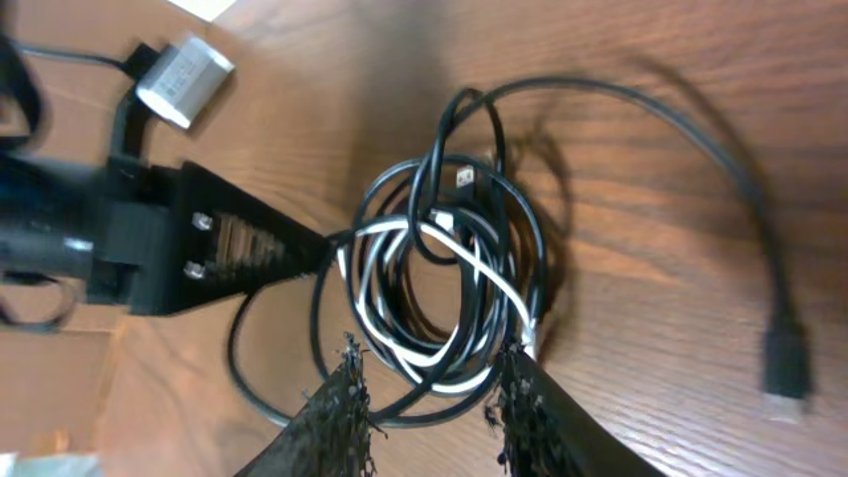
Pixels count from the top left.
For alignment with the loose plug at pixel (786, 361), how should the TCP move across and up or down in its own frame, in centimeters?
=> 12.0 cm right and 2.4 cm down
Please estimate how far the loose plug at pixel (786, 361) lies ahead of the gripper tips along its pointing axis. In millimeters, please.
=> 39 mm
